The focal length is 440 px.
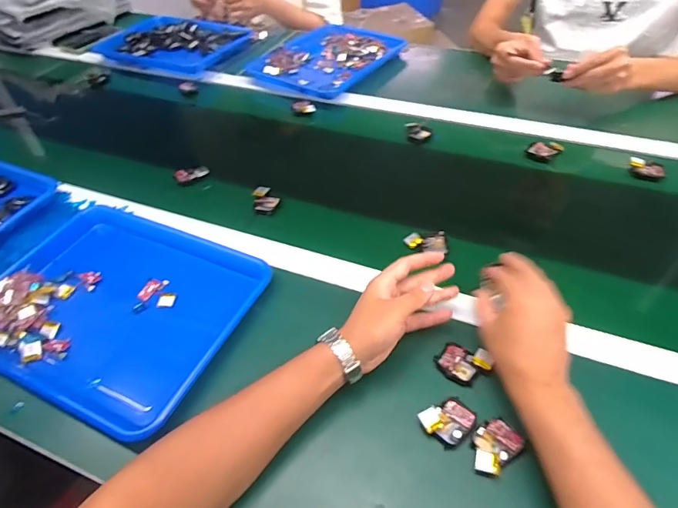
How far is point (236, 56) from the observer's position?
1.022 meters

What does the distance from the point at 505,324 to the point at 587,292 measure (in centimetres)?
82.1

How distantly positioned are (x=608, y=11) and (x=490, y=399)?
885 millimetres

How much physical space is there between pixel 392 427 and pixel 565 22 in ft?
3.164

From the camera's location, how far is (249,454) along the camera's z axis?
1.272 ft

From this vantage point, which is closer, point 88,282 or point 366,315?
point 366,315

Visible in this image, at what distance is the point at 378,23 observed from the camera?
2.217 m

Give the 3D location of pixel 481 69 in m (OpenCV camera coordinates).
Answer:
(0.337, -0.432, 1.011)

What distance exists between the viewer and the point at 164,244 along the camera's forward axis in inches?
23.03

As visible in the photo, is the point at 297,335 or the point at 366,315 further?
the point at 297,335

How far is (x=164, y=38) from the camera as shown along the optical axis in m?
1.030

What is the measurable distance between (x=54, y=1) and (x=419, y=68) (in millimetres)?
897

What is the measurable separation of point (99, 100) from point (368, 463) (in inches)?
55.61

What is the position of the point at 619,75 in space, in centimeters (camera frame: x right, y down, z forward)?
(47.1, -30.0, 71.6)

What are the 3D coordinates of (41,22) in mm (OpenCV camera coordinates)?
(-723, -563, 1085)

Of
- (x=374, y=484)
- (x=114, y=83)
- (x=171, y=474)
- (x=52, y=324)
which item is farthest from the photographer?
(x=114, y=83)

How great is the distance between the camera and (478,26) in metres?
0.980

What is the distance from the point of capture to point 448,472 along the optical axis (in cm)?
40.1

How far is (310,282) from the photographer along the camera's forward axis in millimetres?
570

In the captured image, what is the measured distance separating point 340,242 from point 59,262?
1.297 feet

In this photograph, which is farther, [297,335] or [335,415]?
[297,335]

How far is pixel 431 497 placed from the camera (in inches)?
15.35

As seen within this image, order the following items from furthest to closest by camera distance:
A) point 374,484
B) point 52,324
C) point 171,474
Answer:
point 52,324
point 374,484
point 171,474
